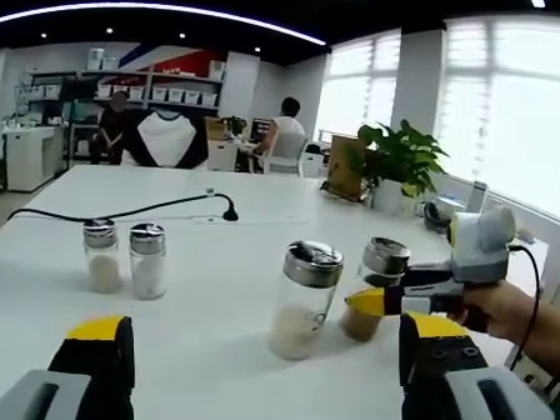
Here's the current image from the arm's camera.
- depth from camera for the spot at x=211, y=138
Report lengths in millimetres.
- 2899 mm
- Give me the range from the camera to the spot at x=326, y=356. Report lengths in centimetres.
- 26 cm
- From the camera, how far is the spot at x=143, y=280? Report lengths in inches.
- 11 in
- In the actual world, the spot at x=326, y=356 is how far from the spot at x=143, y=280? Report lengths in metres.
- 0.23 m
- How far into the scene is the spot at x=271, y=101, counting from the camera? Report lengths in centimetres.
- 527 cm
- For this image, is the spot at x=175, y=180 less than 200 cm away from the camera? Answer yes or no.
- yes
